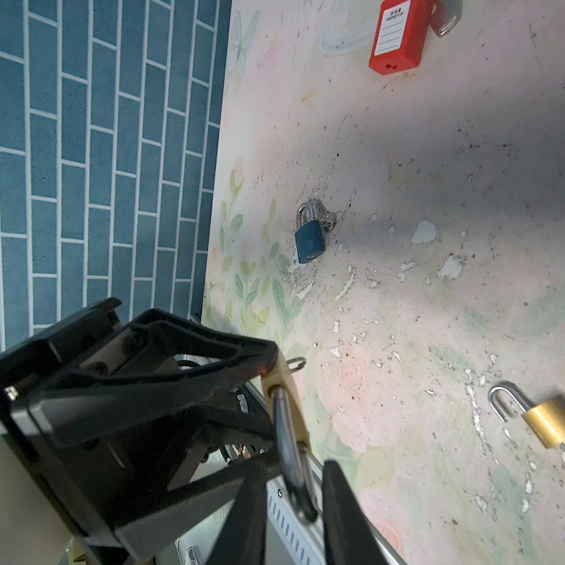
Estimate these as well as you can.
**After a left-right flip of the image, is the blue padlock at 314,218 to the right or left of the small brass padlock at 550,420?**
right

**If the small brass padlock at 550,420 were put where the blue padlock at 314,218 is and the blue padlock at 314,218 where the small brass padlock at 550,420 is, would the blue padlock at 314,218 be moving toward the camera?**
yes

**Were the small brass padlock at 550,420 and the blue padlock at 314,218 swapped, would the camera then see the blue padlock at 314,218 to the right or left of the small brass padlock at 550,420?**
right

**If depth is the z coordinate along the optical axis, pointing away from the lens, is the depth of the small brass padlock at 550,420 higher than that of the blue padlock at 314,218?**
no

